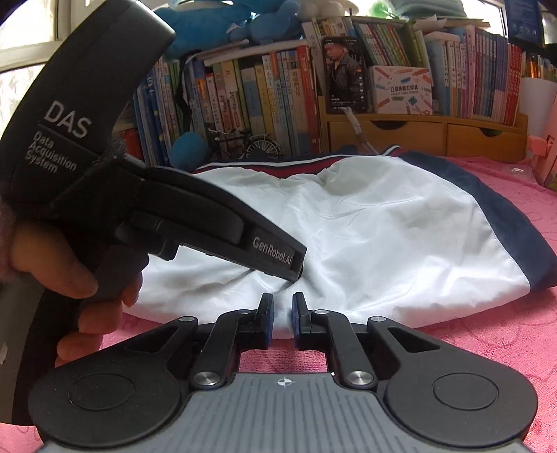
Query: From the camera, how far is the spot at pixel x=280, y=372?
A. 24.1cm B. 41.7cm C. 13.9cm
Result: C. 13.9cm
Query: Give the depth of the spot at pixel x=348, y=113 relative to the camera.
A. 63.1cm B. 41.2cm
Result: B. 41.2cm
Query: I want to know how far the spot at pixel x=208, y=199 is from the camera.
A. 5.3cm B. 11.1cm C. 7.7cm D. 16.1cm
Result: C. 7.7cm
